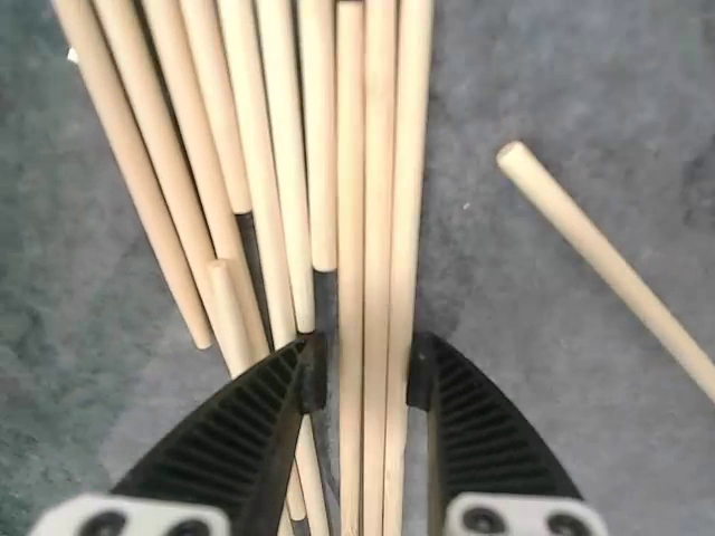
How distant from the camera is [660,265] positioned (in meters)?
0.114

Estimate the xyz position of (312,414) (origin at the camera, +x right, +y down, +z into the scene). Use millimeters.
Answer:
(-11, 42, 140)

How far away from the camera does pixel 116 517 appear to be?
0.072 meters

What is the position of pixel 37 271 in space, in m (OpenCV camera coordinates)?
(-0.074, 0.002, 0.119)

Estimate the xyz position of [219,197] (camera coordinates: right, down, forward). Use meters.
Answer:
(-0.027, -0.013, 0.105)

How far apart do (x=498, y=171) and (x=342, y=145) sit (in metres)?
0.033

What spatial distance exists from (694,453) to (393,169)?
0.123 metres

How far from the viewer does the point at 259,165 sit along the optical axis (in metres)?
0.101

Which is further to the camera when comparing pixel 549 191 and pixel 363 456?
pixel 363 456

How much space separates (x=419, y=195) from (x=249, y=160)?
3.5 cm

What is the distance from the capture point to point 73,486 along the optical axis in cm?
15.8

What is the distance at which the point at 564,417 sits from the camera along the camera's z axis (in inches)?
5.41

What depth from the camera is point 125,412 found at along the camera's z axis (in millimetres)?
141

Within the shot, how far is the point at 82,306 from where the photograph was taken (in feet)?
0.406

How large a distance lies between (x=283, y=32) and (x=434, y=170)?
0.039 meters

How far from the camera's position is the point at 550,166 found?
104 mm

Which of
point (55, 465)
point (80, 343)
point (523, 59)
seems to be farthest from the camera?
point (55, 465)

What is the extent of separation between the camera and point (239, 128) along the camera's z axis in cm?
9.9

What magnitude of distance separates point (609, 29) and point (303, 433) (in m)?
0.115

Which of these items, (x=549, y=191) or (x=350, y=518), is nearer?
(x=549, y=191)

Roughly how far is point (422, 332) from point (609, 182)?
5.3 centimetres

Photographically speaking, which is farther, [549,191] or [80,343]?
[80,343]

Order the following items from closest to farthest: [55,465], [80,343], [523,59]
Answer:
[523,59], [80,343], [55,465]
